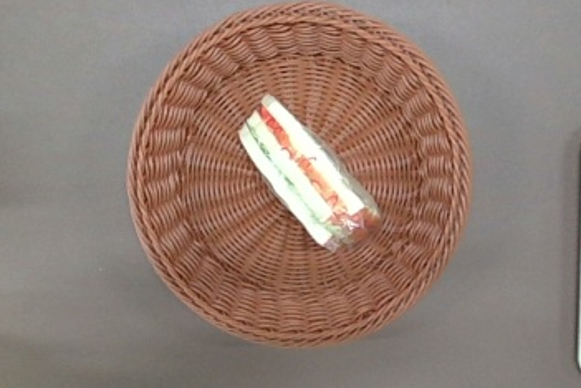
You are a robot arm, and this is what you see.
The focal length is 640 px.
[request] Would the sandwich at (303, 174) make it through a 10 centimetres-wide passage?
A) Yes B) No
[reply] A
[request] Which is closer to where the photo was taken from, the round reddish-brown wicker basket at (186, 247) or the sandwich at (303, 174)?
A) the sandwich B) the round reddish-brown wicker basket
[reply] A
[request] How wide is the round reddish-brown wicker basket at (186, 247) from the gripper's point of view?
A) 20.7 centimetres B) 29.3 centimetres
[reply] B
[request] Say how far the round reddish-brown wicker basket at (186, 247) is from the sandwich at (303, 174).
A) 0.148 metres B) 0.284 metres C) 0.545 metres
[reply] A
